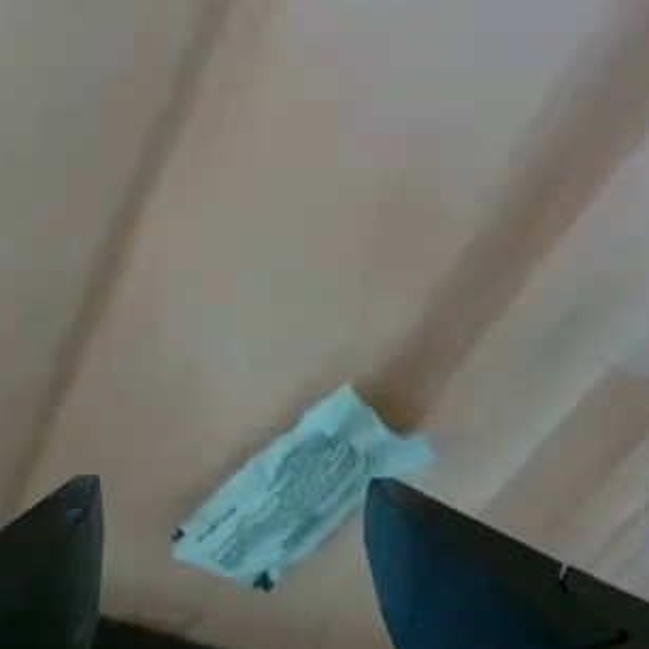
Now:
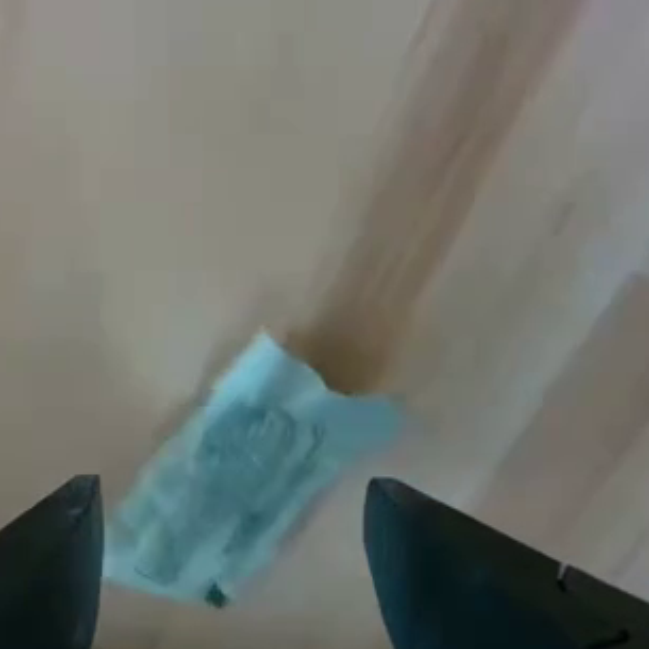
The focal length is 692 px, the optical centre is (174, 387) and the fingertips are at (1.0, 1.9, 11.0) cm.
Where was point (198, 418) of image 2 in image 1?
[283, 442]
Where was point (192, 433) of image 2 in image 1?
[277, 452]
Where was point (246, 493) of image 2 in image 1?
[310, 501]
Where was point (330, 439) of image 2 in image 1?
[377, 465]
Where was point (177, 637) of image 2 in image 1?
[222, 613]
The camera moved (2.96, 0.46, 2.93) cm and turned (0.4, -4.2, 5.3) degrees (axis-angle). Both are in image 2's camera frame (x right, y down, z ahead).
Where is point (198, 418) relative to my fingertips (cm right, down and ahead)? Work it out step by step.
In image 1: (283, 442)
Lens distortion: small
Without the rotation = (283, 442) rotated by (-0.4, 4.2, -5.3) degrees = (341, 435)
Disparity in x = 341 - 198 = 143 px
Pixels from centre = 341 - 174 = 167 px
Depth = (focal length * move right - pixels from centre * move ahead) / disparity = (692 * 2.96 - 167 * 2.93) / 143 = (2048.32 - 489.31) / 143 = 1559.01 / 143 = 10.9 cm
Right of the camera = (x - centre x) * depth / focal length = (198 - 174) * 10.9 / 692 = 0.4 cm
Down from the camera = (y - centre y) * depth / focal length = (418 - 387) * 10.9 / 692 = 0.5 cm
Offset = (right, down, depth) - fingertips = (0.4, 0.5, 10.9) - (1.0, 1.9, 11.0) = (-0.6, -1.4, -0.1) cm
Between the fingers? maybe
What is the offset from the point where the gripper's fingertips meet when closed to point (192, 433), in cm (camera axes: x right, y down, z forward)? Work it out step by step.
In image 1: (277, 452)
Lens distortion: small
Without the rotation = (277, 452) rotated by (-0.4, 4.2, -5.3) degrees = (335, 446)
Disparity in x = 335 - 192 = 143 px
Pixels from centre = 335 - 174 = 161 px
Depth = (focal length * move right - pixels from centre * move ahead) / disparity = (692 * 2.96 - 161 * 2.93) / 143 = (2048.32 - 471.73) / 143 = 1576.59 / 143 = 11.0 cm
Right of the camera = (x - centre x) * depth / focal length = (192 - 174) * 11.0 / 692 = 0.3 cm
Down from the camera = (y - centre y) * depth / focal length = (433 - 387) * 11.0 / 692 = 0.7 cm
Offset = (right, down, depth) - fingertips = (0.3, 0.7, 11.0) - (1.0, 1.9, 11.0) = (-0.7, -1.2, 0.0) cm
Between the fingers? maybe
